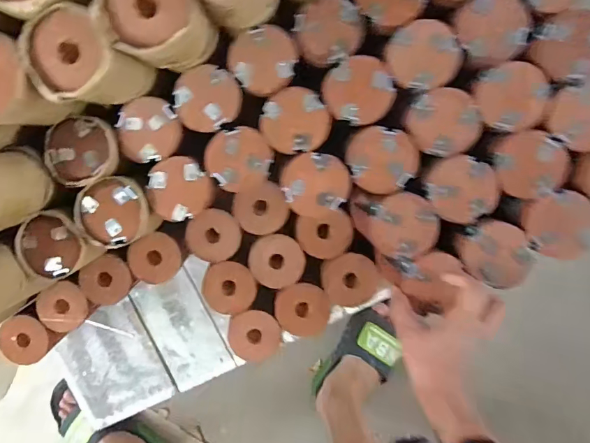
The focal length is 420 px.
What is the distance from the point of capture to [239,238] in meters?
0.61

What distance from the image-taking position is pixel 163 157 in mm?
484

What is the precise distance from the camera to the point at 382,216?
510mm

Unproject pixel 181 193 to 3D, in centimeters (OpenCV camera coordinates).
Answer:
(-13.7, -3.4, 49.6)

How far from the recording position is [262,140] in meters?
0.49

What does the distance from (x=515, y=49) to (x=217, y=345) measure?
0.61m

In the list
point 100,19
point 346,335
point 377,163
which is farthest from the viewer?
point 346,335

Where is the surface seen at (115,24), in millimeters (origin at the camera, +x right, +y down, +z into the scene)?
(-165, -181, 352)

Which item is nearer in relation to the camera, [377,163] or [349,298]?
[377,163]

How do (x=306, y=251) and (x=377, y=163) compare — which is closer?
(x=377, y=163)

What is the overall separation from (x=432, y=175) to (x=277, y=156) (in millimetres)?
179

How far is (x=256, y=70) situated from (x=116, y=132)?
7.18 inches

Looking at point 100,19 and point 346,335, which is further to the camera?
point 346,335

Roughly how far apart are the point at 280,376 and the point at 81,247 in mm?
718

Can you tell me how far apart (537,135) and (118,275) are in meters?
0.57

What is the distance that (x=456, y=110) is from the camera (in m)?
0.49

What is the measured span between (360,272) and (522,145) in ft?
0.86

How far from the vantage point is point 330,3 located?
1.490 ft

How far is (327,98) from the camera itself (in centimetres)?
48.2

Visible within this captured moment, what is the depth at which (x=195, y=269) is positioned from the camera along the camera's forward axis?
0.71 m

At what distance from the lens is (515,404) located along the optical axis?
39.48 inches

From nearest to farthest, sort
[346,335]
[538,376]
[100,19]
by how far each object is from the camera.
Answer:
[100,19] → [346,335] → [538,376]

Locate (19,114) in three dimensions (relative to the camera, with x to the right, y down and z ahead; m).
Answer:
(-0.262, -0.101, 0.365)
